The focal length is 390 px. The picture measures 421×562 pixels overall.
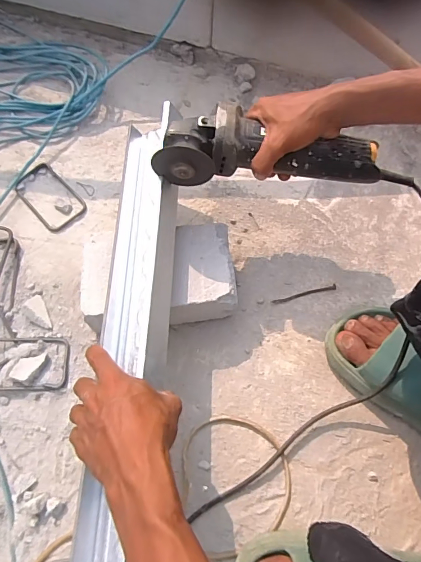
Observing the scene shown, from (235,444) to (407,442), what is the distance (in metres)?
0.223

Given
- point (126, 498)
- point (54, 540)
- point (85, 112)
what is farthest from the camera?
point (85, 112)

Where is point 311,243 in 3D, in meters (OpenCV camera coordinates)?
(0.157, -0.058, 0.610)

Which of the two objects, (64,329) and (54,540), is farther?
(64,329)

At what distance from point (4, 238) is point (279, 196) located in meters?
0.437

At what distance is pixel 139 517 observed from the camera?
27.5cm

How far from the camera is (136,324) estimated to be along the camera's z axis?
0.464 m

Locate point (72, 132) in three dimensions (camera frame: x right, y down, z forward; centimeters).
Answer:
(-24.1, -26.0, 67.8)

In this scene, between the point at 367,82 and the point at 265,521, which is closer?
the point at 367,82

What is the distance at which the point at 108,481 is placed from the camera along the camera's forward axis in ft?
1.011

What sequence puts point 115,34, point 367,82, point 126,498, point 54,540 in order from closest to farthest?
point 126,498 < point 367,82 < point 54,540 < point 115,34

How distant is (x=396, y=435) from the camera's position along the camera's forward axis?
0.511m

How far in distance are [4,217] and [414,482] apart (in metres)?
0.689

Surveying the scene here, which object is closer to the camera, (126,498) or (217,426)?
(126,498)

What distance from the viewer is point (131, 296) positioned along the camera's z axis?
477mm

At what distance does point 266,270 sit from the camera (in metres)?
0.591

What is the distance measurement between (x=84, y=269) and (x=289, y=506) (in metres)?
0.387

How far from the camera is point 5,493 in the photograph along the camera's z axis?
0.470 meters

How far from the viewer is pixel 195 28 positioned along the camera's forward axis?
0.706 m

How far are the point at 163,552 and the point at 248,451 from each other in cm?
25.8

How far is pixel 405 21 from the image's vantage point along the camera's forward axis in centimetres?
60.2

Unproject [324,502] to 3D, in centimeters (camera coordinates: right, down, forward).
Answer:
(13.8, 26.7, 47.8)

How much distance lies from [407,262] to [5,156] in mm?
683
